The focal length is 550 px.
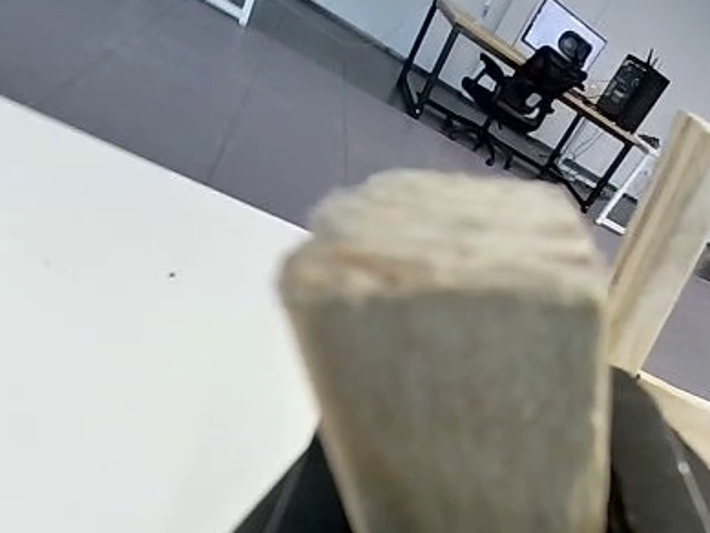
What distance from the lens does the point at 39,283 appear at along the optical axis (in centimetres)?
34.0

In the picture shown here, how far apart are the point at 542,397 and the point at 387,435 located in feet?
0.051

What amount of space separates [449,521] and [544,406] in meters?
0.016

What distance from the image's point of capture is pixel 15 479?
24.2 centimetres

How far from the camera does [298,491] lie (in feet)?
0.198

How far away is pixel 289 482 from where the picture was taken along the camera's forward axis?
6.2 cm

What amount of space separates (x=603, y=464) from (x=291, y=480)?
35mm

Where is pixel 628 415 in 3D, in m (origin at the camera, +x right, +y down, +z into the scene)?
(0.033, 0.018, 0.060)

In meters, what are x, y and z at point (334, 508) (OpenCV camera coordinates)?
(-0.002, 0.026, 0.058)

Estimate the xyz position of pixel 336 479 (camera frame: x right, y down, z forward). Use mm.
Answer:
(-2, 24, 61)

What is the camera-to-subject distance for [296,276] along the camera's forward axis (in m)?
0.055

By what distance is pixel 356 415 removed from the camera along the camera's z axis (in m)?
0.053

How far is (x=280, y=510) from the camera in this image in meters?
0.059

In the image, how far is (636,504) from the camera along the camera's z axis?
50 mm

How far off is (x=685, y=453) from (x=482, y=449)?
0.026 meters

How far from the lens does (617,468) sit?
0.176 ft
